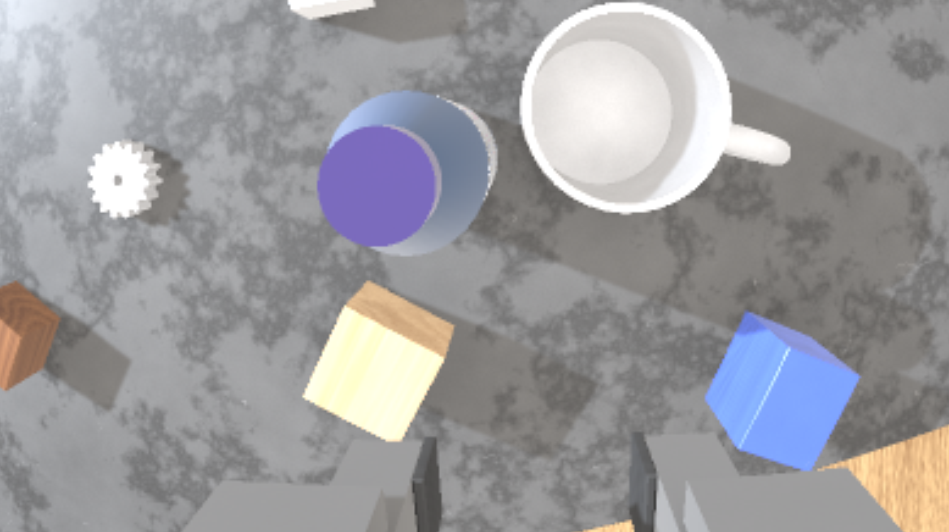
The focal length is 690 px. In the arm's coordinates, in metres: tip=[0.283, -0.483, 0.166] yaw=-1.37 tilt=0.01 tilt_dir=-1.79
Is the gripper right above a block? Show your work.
Block: pixel (379, 362)
Going straight down, the gripper lands at: (523, 246)
Offset right in the image ≈ -0.061 m
Offset up in the image ≈ -0.038 m
Image right, in the arm's axes = (cos(yaw), sin(yaw)) = (cos(-1.37), sin(-1.37)) = (0.199, -0.980)
Image up, in the arm's axes = (-sin(yaw), cos(yaw)) = (0.980, 0.199)
Move = offset right × image right + offset up × image up = -0.061 × (0.199, -0.980) + (-0.038) × (0.980, 0.199) = (-0.049, 0.052) m
Target = tip + move = (0.283, -0.483) + (-0.049, 0.052) = (0.234, -0.431) m
Distance to move = √((-0.049)² + 0.052²) = 0.071 m
Lined up (within 0.02 m)? 0.071 ≥ 0.02, so no
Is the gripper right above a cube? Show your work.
Cube: pixel (8, 335)
Going straight down, the gripper lands at: (523, 246)
Offset right in the image ≈ -0.266 m
Offset up in the image ≈ -0.027 m
Image right, in the arm's axes = (cos(yaw), sin(yaw)) = (cos(-1.37), sin(-1.37)) = (0.199, -0.980)
Image up, in the arm's axes = (-sin(yaw), cos(yaw)) = (0.980, 0.199)
Move = offset right × image right + offset up × image up = -0.266 × (0.199, -0.980) + (-0.027) × (0.980, 0.199) = (-0.079, 0.255) m
Target = tip + move = (0.283, -0.483) + (-0.079, 0.255) = (0.204, -0.228) m
Distance to move = √((-0.079)² + 0.255²) = 0.267 m
Lined up (within 0.02 m)? 0.267 ≥ 0.02, so no
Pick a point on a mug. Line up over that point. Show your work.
Mug: pixel (633, 108)
Going straight down, the gripper lands at: (523, 246)
Offset right in the image ≈ 0.049 m
Offset up in the image ≈ 0.062 m
Image right, in the arm's axes = (cos(yaw), sin(yaw)) = (cos(-1.37), sin(-1.37)) = (0.199, -0.980)
Image up, in the arm's axes = (-sin(yaw), cos(yaw)) = (0.980, 0.199)
Move = offset right × image right + offset up × image up = 0.049 × (0.199, -0.980) + 0.062 × (0.980, 0.199) = (0.071, -0.036) m
Target = tip + move = (0.283, -0.483) + (0.071, -0.036) = (0.354, -0.519) m
Distance to move = √(0.071² + (-0.036)²) = 0.080 m
Lined up already (within 0.02 m)? 0.080 ≥ 0.02, so no
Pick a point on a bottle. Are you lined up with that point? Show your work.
Bottle: pixel (401, 176)
Going straight down, the gripper lands at: (523, 246)
Offset right in the image ≈ -0.030 m
Offset up in the image ≈ 0.044 m
Image right, in the arm's axes = (cos(yaw), sin(yaw)) = (cos(-1.37), sin(-1.37)) = (0.199, -0.980)
Image up, in the arm's axes = (-sin(yaw), cos(yaw)) = (0.980, 0.199)
Move = offset right × image right + offset up × image up = -0.030 × (0.199, -0.980) + 0.044 × (0.980, 0.199) = (0.037, 0.038) m
Target = tip + move = (0.283, -0.483) + (0.037, 0.038) = (0.320, -0.445) m
Distance to move = √(0.037² + 0.038²) = 0.053 m
Lined up (within 0.02 m)? 0.053 ≥ 0.02, so no
